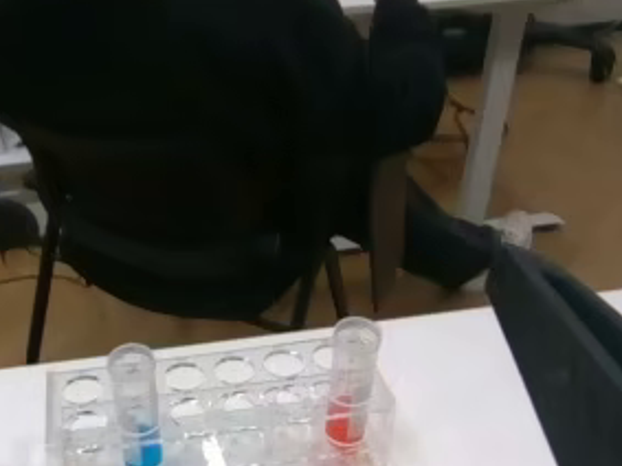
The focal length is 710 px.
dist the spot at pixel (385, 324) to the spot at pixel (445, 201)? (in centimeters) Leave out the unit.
178.8
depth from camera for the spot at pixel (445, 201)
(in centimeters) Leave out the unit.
242.5
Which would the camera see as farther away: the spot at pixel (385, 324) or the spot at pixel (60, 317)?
spot at pixel (60, 317)
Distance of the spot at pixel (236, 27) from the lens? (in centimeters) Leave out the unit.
86.3
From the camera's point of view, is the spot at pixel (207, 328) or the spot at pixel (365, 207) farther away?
spot at pixel (207, 328)
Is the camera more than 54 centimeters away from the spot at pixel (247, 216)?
Yes
